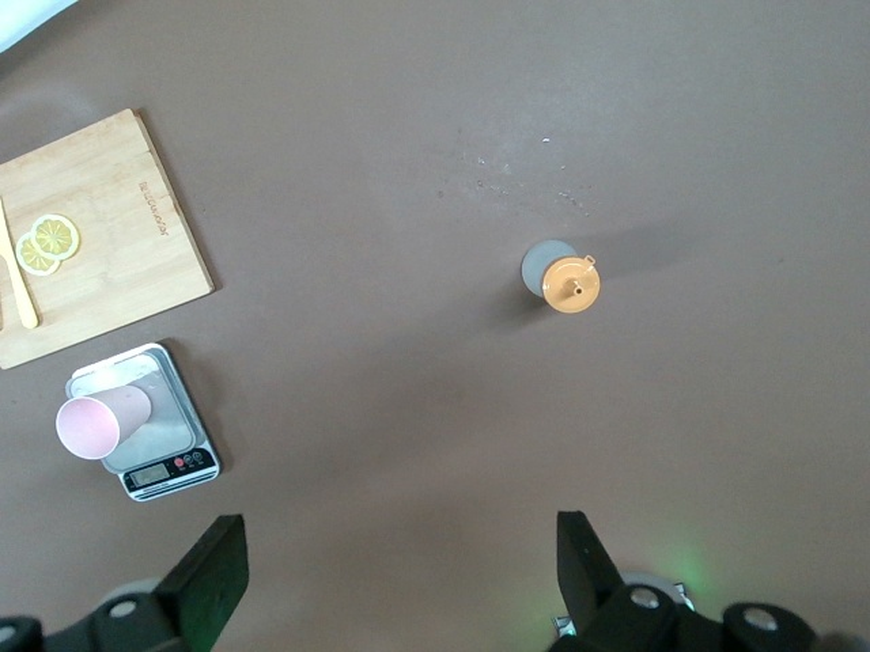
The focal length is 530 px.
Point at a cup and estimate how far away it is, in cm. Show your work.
Location: (95, 421)
Endpoints: (98, 393), (112, 451)
Apparent size = √((112 − 98)² + (451 − 393)²) = 60 px
Real size ≈ 7.0 cm
Depth = focal length × real size / apparent size = 530 × 7.0 / 60 = 61.8 cm
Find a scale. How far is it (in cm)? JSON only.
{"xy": [167, 458], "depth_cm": 71.6}
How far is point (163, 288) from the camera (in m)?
0.679
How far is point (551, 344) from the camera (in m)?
0.666
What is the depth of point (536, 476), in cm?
70.4
